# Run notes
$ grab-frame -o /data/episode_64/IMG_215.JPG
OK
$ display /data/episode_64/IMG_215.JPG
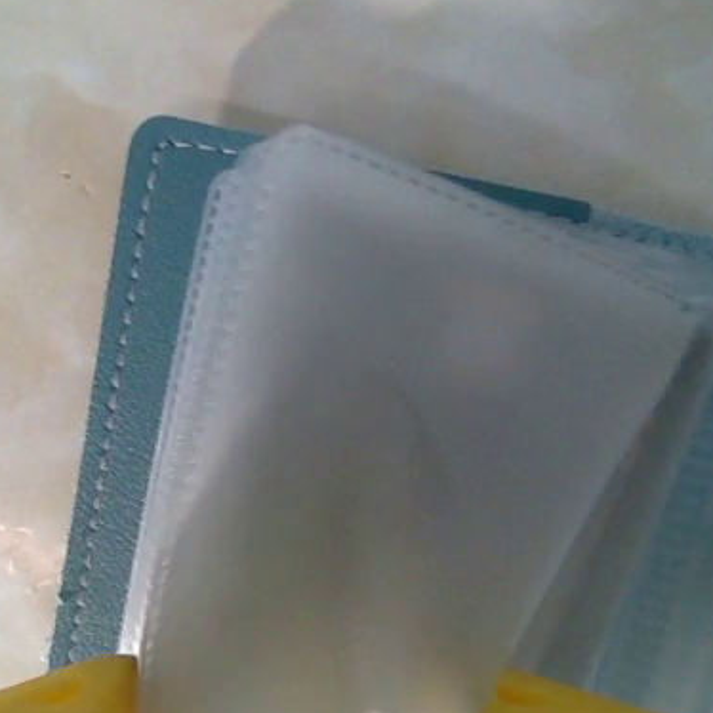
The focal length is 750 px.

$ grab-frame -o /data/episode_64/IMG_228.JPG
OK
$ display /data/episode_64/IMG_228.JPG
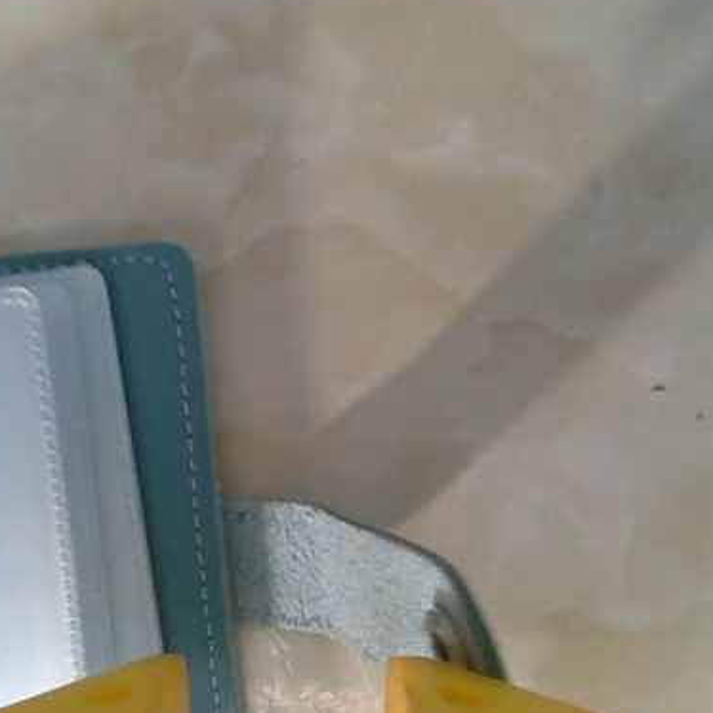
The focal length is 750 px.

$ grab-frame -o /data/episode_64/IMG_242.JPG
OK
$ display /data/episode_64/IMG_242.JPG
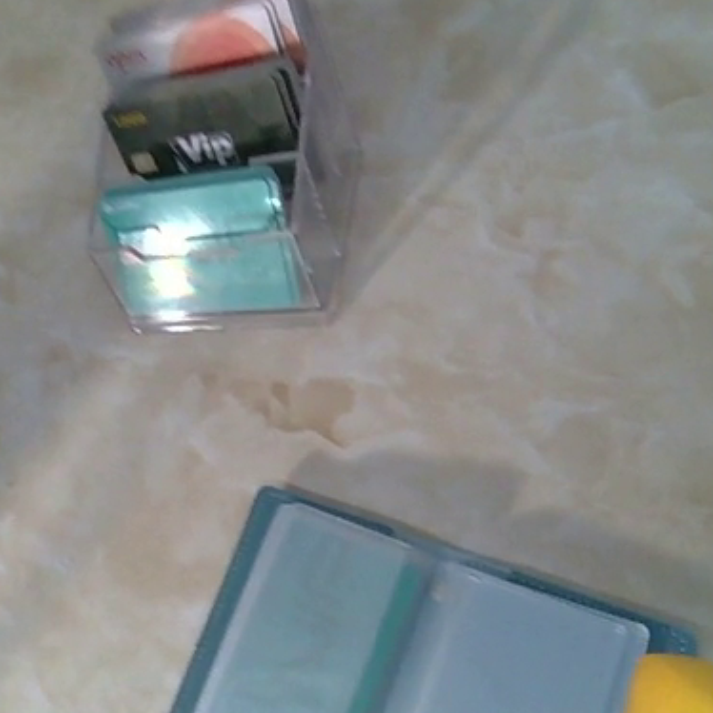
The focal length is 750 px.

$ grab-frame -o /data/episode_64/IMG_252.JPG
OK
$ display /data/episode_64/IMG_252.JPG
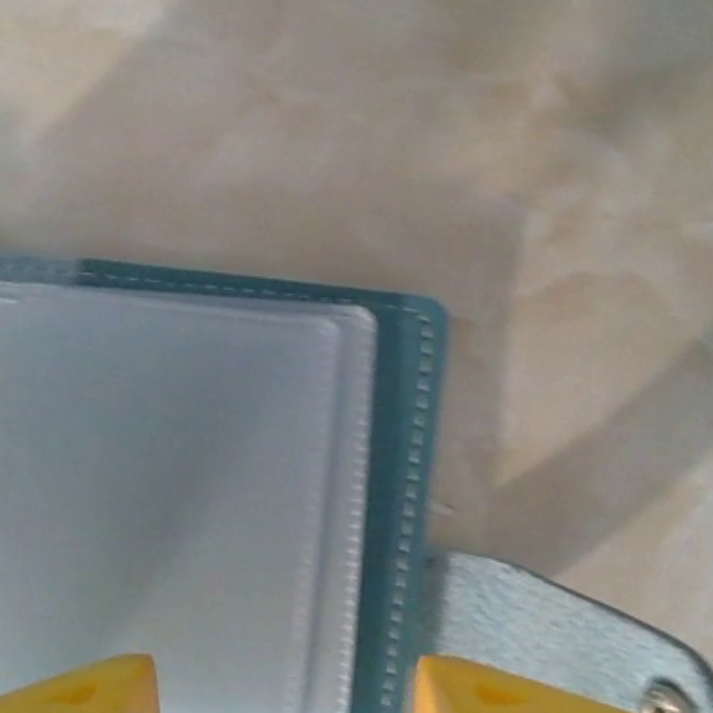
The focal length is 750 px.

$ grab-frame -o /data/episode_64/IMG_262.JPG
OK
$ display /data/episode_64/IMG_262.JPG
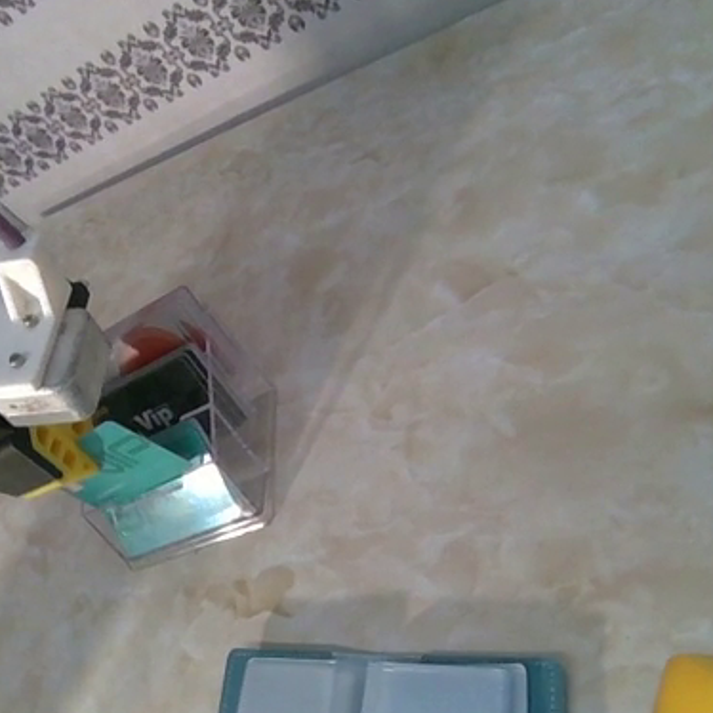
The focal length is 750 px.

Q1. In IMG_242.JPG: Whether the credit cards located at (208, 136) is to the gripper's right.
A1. no

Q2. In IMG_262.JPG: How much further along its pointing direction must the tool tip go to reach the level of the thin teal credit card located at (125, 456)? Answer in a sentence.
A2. The forward distance from the fingertips along the gripper's pointing direction to the thin teal credit card located at (125, 456) is 28.3 cm.

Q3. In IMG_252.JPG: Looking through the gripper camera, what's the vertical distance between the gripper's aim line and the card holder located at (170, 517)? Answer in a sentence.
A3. In end-effector coordinates, the vertical delta from the gripper's pointing axis to the card holder located at (170, 517) is 0.3 cm up.

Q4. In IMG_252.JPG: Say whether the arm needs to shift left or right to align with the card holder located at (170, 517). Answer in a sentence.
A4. The card holder located at (170, 517) is positioned to the gripper's left.

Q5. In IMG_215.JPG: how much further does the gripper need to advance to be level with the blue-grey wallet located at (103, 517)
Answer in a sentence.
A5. Moving straight along its axis, the tool tip reaches the level of the blue-grey wallet located at (103, 517) after 2.0 cm.

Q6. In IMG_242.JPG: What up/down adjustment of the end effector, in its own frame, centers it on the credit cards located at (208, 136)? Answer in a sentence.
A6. In the gripper's frame, the credit cards located at (208, 136) sits relative to its pointing line, up or down, at 3.8 cm up.

